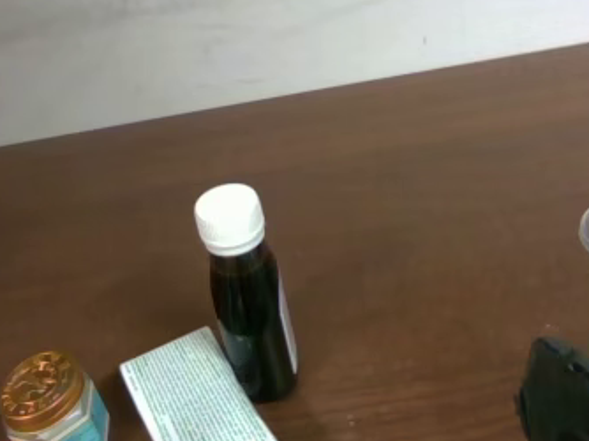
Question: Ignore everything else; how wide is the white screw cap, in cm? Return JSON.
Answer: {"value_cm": 3.0}

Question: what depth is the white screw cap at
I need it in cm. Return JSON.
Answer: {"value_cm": 24.9}

